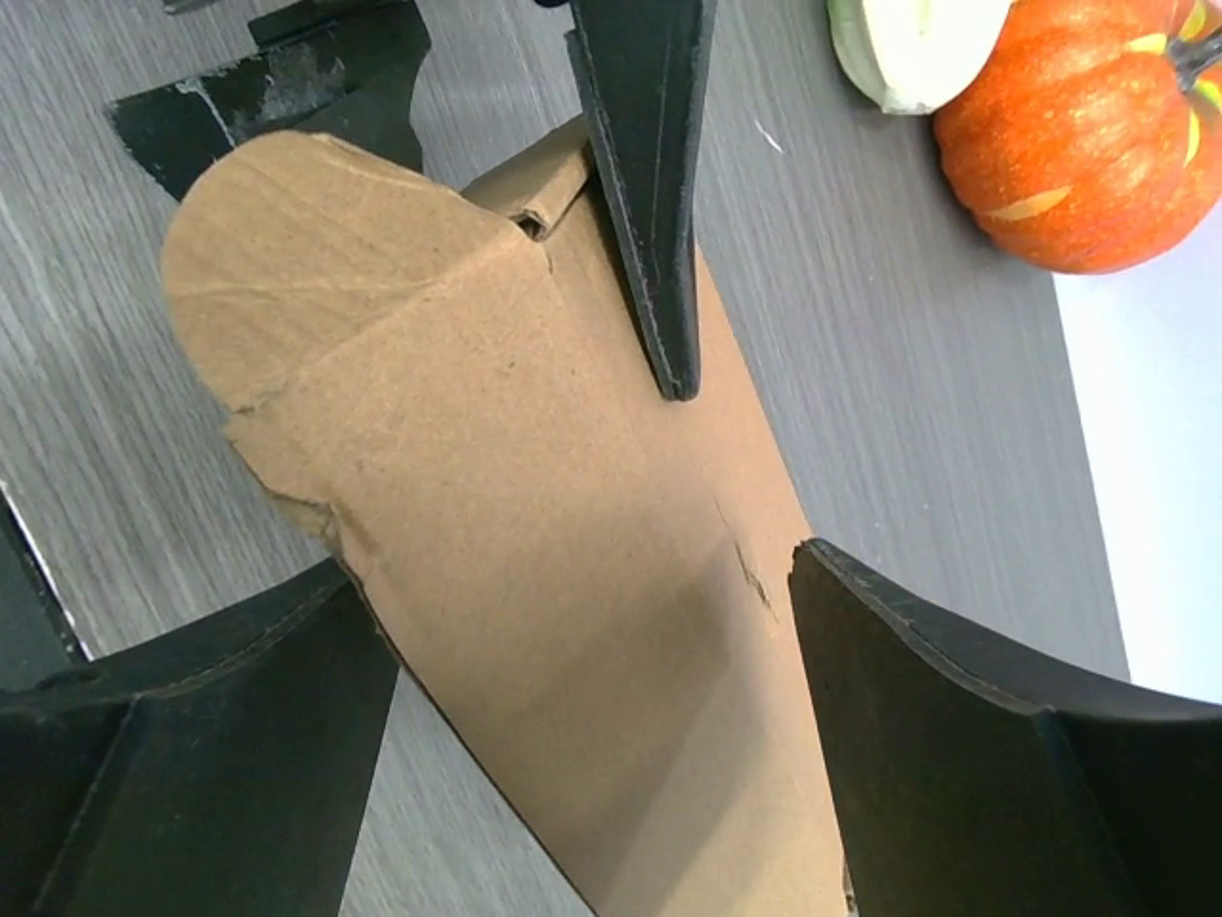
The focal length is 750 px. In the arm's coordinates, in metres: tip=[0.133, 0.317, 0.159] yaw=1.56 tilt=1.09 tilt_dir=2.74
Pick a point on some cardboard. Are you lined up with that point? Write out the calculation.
Cardboard: at (566, 543)
Going straight down, the gripper lands at: (599, 548)
Error right in the image ≈ -0.026 m
Error up in the image ≈ 0.002 m
Image right, in the arm's axes = (cos(yaw), sin(yaw)) = (cos(1.56), sin(1.56)) = (0.011, 1.000)
Image up, in the arm's axes = (-sin(yaw), cos(yaw)) = (-1.000, 0.011)
Move = error right × image right + error up × image up = -0.026 × (0.011, 1.000) + 0.002 × (-1.000, 0.011) = (-0.002, -0.026) m
New position = tip + move = (0.133, 0.317) + (-0.002, -0.026) = (0.131, 0.291) m
Length of the move = √((-0.002)² + (-0.026)²) = 0.026 m
Lined up (within 0.02 m)? 0.026 ≥ 0.02, so no
